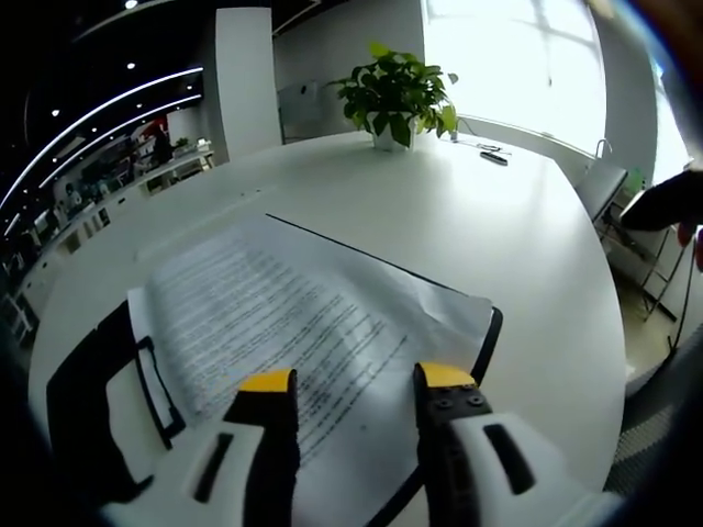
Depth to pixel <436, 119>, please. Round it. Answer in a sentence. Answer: In camera coordinates, pixel <436, 119> has a depth of 0.59 meters.
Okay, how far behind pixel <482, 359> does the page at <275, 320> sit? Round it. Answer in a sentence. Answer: The page at <275, 320> is more remote from the camera than pixel <482, 359> by 0.03 meters.
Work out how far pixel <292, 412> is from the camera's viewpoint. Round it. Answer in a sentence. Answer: Pixel <292, 412> has a depth from the camera of 0.07 meters.
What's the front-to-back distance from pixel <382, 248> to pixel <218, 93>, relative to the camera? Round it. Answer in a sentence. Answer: Pixel <218, 93> is farther from the camera than pixel <382, 248> by 1.45 meters.
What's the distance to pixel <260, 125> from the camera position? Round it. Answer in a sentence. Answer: In camera coordinates, pixel <260, 125> has a depth of 2.28 meters.
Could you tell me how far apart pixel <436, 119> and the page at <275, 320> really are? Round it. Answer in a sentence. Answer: As the crow flies, pixel <436, 119> to the page at <275, 320> is 0.73 meters.
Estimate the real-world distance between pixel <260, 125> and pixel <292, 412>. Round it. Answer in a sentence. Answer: The distance of pixel <260, 125> from pixel <292, 412> is about 3.01 meters.
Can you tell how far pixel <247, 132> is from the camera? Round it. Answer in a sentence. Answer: Looking through the camera, pixel <247, 132> is about 2.19 meters away.
